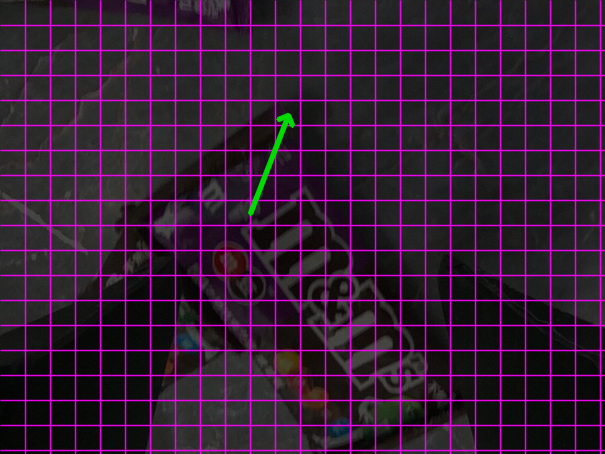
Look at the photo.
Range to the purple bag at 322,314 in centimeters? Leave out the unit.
15.0
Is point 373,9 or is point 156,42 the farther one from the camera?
point 156,42
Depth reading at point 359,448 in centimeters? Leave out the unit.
16.5
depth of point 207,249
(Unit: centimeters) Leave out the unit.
14.9
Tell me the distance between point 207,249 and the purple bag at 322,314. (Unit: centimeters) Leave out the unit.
4.0
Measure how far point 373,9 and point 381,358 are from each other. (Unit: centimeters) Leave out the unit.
10.5
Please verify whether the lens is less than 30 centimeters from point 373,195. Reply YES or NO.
YES
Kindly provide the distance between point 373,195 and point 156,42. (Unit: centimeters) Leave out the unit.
8.8
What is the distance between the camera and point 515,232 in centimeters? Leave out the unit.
14.5
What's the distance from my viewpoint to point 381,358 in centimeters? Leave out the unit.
15.3
